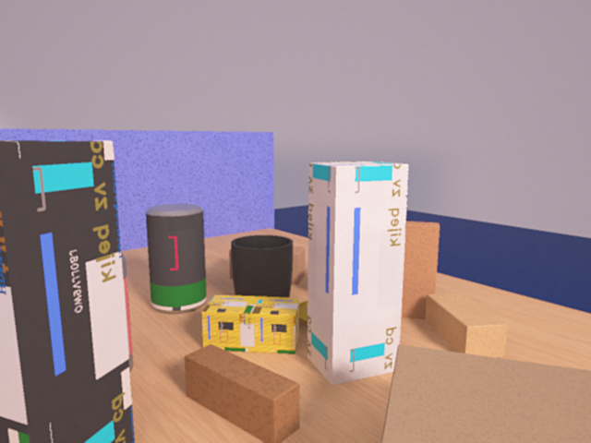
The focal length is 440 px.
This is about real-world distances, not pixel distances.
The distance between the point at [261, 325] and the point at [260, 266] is 10.7 cm.
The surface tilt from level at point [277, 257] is 89 deg.
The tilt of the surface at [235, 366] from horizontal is 0 deg.
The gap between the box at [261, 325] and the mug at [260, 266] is 5.8 cm.
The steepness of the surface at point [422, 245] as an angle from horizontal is 90 deg.
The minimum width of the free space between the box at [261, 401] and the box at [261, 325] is 5.6 cm.
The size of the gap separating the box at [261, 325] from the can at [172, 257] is 6.1 cm.
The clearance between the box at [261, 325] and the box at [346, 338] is 1.3 cm.
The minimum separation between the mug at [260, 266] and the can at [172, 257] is 3.1 cm.
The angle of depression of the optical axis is 11 deg.
